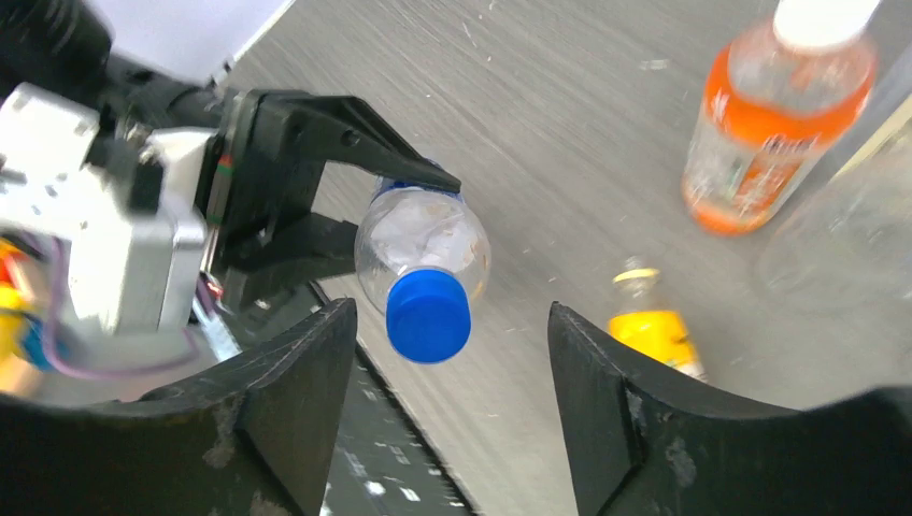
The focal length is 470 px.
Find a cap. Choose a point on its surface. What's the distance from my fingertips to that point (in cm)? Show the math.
Where the fingertips would meet: pixel (448, 312), depth ≈ 14.9 cm
Cap: pixel (428, 314), depth ≈ 16.0 cm
Forward = object depth − fingertip depth = 16.0 − 14.9 = 1.1 cm
Right of the fingertips ≈ -0.7 cm
Down from the fingertips ≈ 0.2 cm
Distance = √(forward² + right² + down²) = √(1.1² + (-0.7)² + 0.2²) = 1.3 cm
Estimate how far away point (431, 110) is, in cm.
48.5
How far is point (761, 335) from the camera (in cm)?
33.5
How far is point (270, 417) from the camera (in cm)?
8.4
